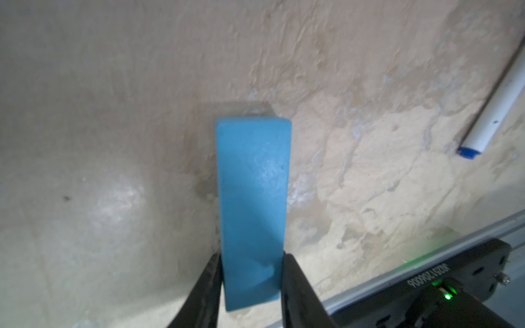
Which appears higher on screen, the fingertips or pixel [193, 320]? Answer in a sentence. In the photo, the fingertips appear higher than pixel [193, 320].
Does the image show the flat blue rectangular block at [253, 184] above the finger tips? Yes.
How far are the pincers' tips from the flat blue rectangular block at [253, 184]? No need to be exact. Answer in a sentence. The gap from the gripper tips to the flat blue rectangular block at [253, 184] is around 5 cm.
